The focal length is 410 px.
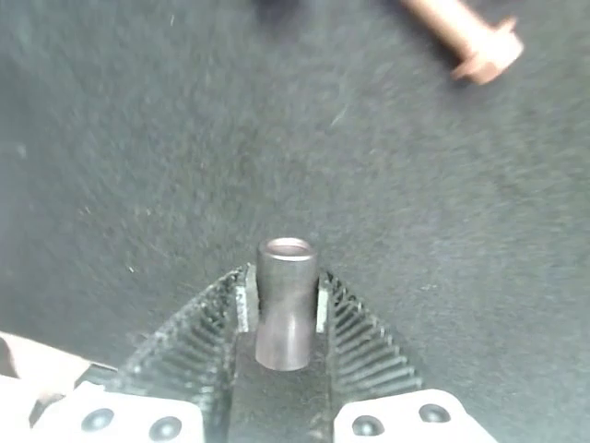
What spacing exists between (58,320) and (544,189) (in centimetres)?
20.3

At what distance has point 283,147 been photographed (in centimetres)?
14.9

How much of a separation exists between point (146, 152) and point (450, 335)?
0.138 meters

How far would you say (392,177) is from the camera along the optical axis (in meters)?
0.149

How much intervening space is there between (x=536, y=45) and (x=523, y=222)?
0.195ft

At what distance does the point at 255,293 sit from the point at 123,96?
3.32 inches

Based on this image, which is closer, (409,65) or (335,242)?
(409,65)

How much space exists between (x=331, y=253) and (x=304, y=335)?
4.0 cm

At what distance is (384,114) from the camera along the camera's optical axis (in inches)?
5.59

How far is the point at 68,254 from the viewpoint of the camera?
0.562ft

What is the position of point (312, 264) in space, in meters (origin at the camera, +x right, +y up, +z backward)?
(0.002, -0.013, -0.125)

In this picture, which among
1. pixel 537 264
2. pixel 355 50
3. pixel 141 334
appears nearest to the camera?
pixel 355 50

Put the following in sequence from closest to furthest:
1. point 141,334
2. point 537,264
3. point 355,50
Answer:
point 355,50
point 537,264
point 141,334

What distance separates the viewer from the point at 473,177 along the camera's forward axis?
0.482ft

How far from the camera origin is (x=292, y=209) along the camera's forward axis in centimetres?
15.7

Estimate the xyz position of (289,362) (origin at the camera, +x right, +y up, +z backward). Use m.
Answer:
(-0.004, -0.044, -0.131)

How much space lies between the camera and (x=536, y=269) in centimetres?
15.7

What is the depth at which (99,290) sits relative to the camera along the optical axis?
6.94 inches

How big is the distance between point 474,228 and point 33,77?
167mm

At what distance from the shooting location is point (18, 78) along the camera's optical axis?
14.8cm

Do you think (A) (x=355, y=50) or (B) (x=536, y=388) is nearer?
(A) (x=355, y=50)

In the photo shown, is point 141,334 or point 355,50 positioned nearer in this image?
point 355,50

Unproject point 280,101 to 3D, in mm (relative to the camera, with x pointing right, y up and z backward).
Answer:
(-8, 42, -143)
